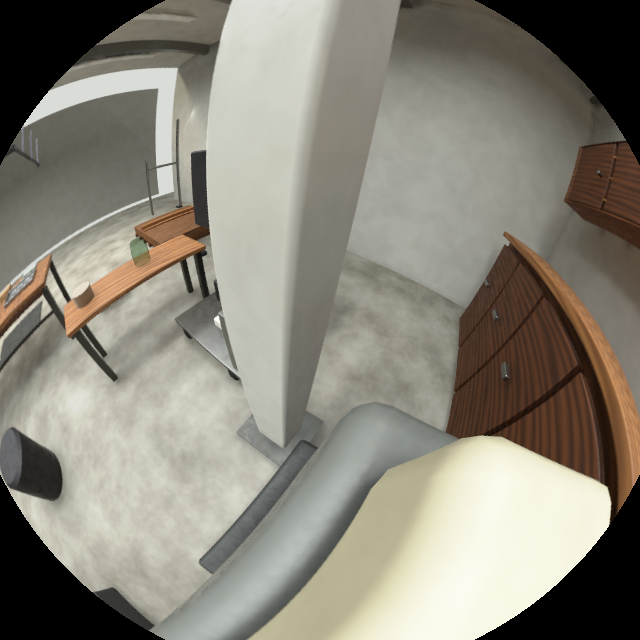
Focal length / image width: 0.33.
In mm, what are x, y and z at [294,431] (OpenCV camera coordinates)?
(-140, 613, 1063)

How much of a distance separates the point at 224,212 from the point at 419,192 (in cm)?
270.1

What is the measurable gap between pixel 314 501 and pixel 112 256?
173.67 inches

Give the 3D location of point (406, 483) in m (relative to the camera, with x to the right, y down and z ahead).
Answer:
(0.068, 0.128, 0.124)

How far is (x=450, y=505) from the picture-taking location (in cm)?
7.2

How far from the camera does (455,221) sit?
2080 millimetres

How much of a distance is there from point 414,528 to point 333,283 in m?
0.431

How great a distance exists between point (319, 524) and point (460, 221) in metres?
2.932

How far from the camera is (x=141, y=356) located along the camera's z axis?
136.4cm

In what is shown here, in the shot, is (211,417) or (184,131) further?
(184,131)

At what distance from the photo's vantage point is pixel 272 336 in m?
0.398

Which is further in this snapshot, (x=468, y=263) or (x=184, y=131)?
(x=184, y=131)

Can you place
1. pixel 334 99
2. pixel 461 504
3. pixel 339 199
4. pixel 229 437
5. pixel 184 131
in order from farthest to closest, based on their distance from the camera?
pixel 184 131 > pixel 229 437 > pixel 339 199 > pixel 334 99 > pixel 461 504

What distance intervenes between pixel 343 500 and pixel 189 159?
20.996 ft

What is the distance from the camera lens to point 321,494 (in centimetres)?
21.0

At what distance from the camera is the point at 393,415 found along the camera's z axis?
301 mm

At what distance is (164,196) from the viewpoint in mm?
5244

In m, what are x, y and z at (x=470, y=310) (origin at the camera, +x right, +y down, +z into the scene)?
(1.698, -0.107, 2.002)

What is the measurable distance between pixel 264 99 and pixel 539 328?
1408 mm

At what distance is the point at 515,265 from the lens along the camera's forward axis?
1.206 meters

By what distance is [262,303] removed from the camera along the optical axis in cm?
35.5

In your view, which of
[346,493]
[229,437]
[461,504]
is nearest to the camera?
[461,504]

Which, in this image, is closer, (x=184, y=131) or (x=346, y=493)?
(x=346, y=493)
